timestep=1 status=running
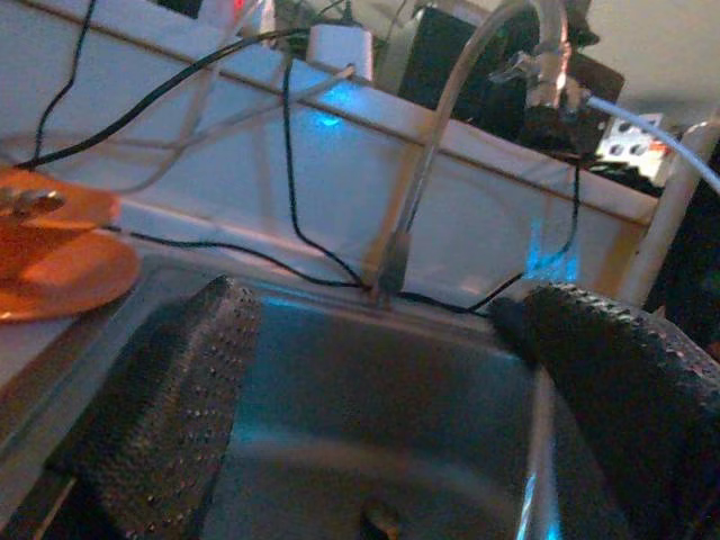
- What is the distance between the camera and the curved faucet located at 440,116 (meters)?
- Somewhere near 0.510 meters.
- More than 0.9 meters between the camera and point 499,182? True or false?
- False.
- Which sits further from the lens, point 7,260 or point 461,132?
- Point 461,132 lies farther out.
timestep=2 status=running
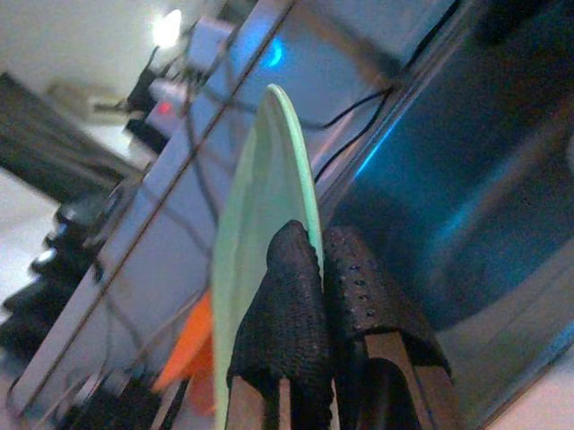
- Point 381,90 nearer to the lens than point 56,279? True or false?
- True.
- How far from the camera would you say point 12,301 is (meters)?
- Point 12,301 sits about 0.699 meters away.
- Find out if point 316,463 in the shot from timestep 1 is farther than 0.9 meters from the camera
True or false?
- False.
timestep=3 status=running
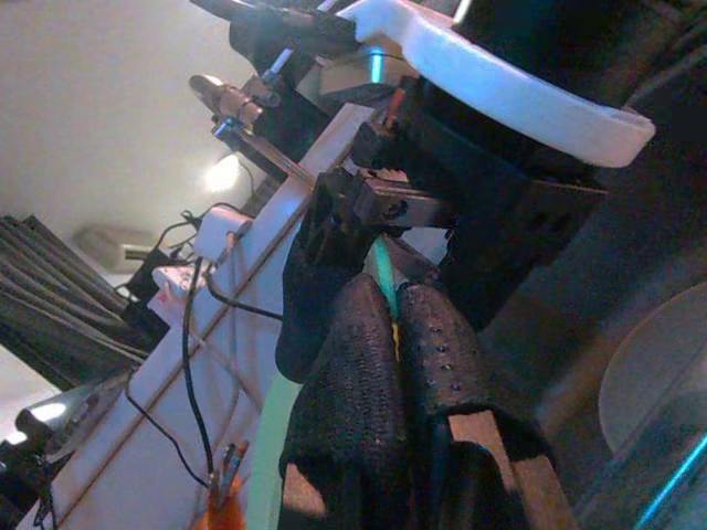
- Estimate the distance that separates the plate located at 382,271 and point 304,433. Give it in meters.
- Approximately 0.045 meters.
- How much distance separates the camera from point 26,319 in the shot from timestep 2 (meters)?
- About 0.705 meters.
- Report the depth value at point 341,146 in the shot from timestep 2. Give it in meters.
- It's about 0.580 meters away.
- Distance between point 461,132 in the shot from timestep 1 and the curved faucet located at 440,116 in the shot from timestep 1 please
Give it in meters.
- My estimate is 0.048 meters.
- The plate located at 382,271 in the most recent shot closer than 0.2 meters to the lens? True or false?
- True.
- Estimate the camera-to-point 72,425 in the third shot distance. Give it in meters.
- Somewhere near 0.554 meters.
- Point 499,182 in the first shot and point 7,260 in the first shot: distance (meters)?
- 0.531 meters or so.
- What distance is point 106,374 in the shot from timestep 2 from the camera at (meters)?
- About 0.659 meters.
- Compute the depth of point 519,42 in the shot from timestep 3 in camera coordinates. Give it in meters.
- 0.096 meters, roughly.
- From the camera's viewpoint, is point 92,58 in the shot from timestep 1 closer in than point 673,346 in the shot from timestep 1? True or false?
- False.
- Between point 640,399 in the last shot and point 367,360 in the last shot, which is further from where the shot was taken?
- Point 640,399 in the last shot, I'd say.
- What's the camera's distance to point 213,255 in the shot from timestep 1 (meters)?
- Depth: 0.531 meters.
